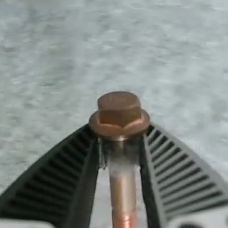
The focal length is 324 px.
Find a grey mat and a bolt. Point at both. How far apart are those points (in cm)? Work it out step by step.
Grey mat: pixel (223, 12), depth: about 22.1 cm
Bolt: pixel (120, 113), depth: about 11.4 cm
Gap in the image plane: about 8.7 cm
Depth gap = 22.1 - 11.4 = 10.7 cm
Distance = sqrt(gap in the image plane^2 + depth gap^2) = sqrt(8.7^2 + 10.7^2) = 13.8 cm
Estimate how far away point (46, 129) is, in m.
0.211
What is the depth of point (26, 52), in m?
0.207
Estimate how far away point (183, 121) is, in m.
0.222
